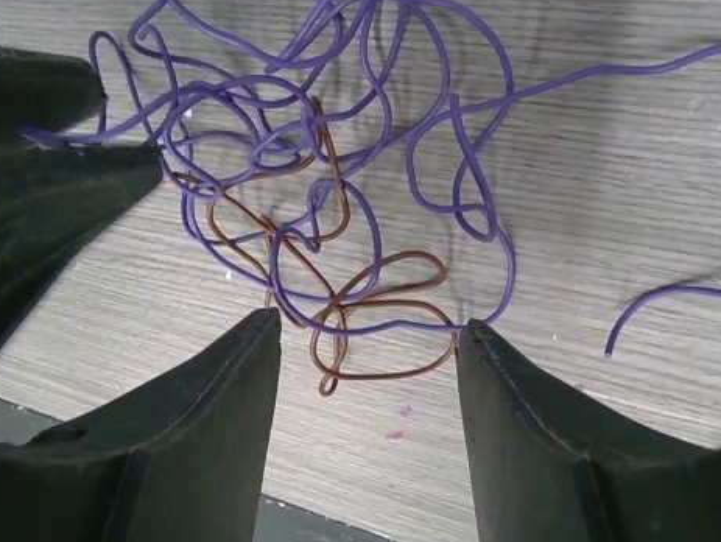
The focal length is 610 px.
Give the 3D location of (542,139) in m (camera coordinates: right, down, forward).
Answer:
(0.046, -0.033, 0.153)

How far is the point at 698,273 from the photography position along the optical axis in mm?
155

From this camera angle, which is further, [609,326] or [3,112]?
[609,326]

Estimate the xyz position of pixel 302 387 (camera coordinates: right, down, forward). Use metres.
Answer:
(-0.023, 0.045, 0.242)

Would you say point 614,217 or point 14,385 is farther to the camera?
point 14,385

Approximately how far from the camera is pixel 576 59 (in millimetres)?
140

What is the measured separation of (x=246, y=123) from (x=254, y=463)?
10.3 centimetres

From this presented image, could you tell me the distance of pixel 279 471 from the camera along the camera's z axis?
28.0 centimetres

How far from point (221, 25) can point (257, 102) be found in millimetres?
23

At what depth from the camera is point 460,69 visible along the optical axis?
0.498 ft

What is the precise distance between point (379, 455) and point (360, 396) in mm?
31

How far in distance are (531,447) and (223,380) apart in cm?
5.0

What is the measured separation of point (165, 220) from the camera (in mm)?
222

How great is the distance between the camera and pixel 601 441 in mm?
74

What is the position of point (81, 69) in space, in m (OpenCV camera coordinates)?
(-0.067, -0.049, 0.146)

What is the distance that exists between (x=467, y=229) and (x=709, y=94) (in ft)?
0.226

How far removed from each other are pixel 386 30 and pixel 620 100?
6.0 centimetres

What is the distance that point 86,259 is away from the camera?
25.3 centimetres

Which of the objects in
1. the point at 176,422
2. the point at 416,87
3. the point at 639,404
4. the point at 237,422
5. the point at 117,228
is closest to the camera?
the point at 176,422

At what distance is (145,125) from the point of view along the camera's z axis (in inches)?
7.56

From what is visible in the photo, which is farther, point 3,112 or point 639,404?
point 639,404

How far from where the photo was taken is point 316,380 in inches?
9.31

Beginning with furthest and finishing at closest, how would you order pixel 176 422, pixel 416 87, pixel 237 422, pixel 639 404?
pixel 639 404 → pixel 416 87 → pixel 237 422 → pixel 176 422
